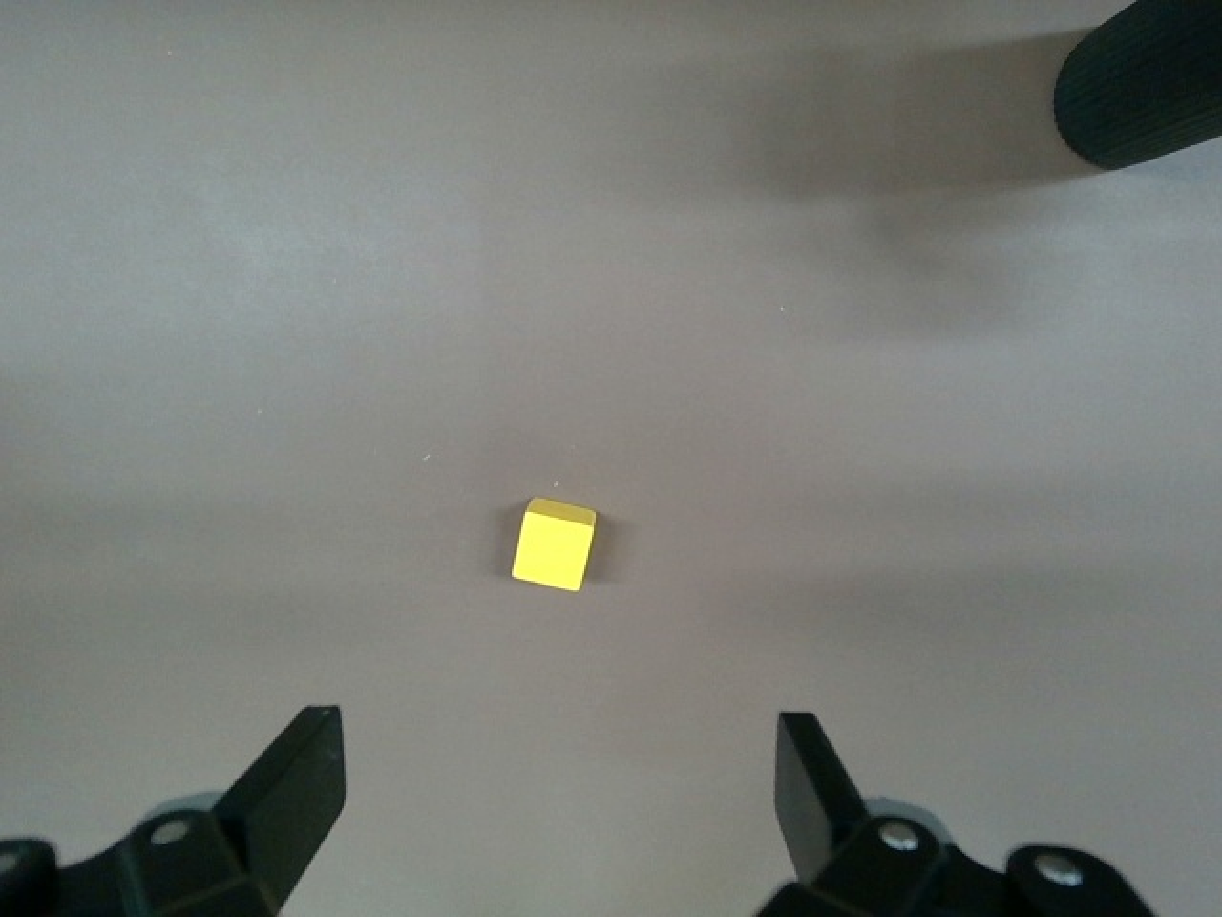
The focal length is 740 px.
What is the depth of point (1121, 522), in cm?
55.0
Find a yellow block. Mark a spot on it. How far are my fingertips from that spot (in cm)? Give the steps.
Where the fingertips would meet: at (567, 730), depth ≈ 16.4 cm
Yellow block: at (558, 530), depth ≈ 51.4 cm
Forward = object depth - fingertip depth = 51.4 - 16.4 = 35.0 cm
Right of the fingertips ≈ -2.9 cm
Down from the fingertips ≈ -1.2 cm
Total distance = sqrt(forward^2 + right^2 + down^2) = sqrt(35.0^2 + (-2.9)^2 + (-1.2)^2) = 35.1 cm
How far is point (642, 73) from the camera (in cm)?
50.8
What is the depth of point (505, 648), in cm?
57.9
